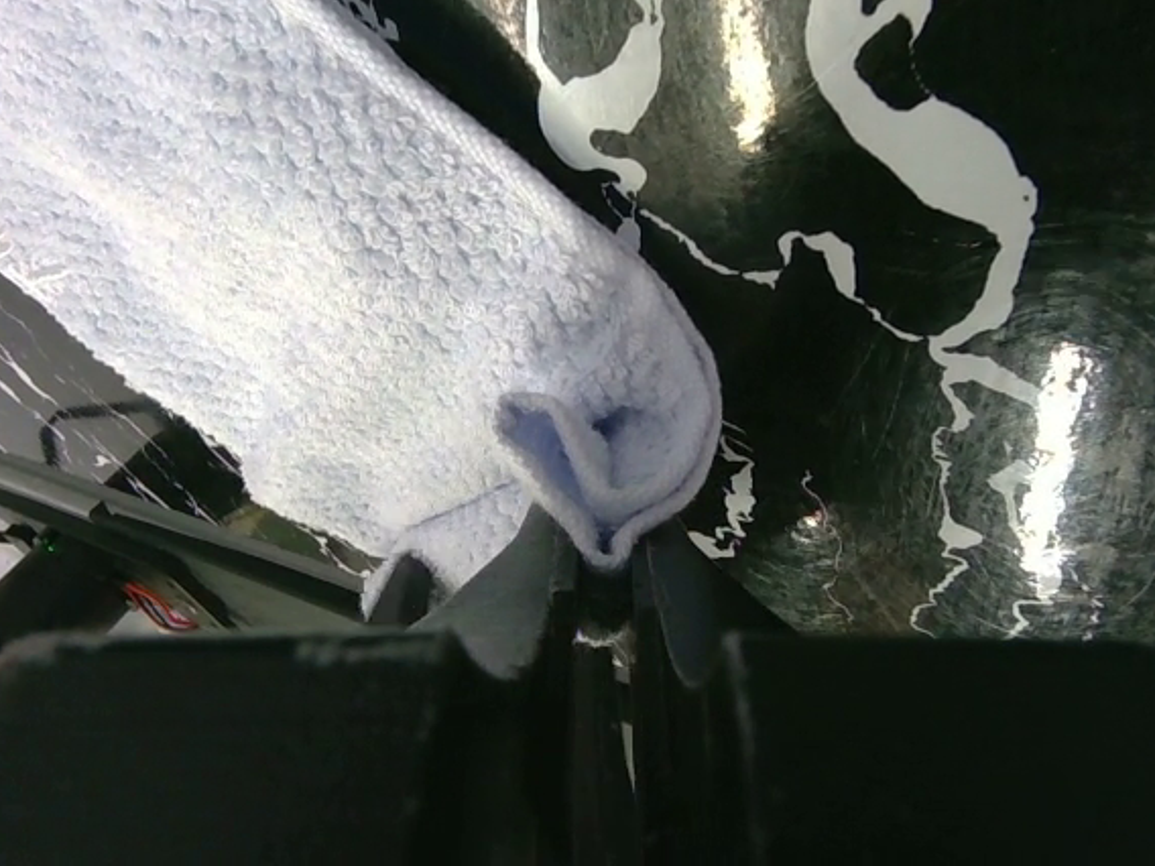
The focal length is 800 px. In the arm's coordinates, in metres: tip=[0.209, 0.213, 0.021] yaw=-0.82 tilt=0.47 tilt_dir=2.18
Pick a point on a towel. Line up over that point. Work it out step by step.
Towel: at (208, 169)
Where the gripper would land: (638, 439)
Gap right in the picture ≈ -0.072 m
Gap up in the picture ≈ 0.052 m
Picture right, in the arm's axes = (cos(yaw), sin(yaw)) = (cos(-0.82), sin(-0.82)) = (0.682, -0.731)
Picture up, in the arm's axes = (-sin(yaw), cos(yaw)) = (0.731, 0.682)
Move = gap right * picture right + gap up * picture up = -0.072 * (0.682, -0.731) + 0.052 * (0.731, 0.682) = (-0.011, 0.088) m
New position = tip + move = (0.209, 0.213) + (-0.011, 0.088) = (0.198, 0.301) m
Distance to move = sqrt((-0.011)^2 + 0.088^2) = 0.089 m
Lined up before moving (within 0.02 m)? 0.089 >= 0.02, so no
